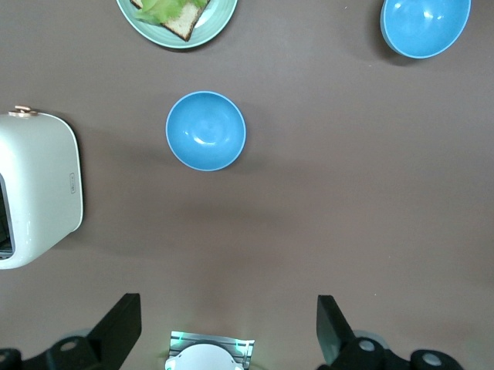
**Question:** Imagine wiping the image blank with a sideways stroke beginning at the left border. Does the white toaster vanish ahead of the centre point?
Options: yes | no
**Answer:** yes

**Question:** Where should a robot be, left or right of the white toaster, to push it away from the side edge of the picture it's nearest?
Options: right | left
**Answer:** left

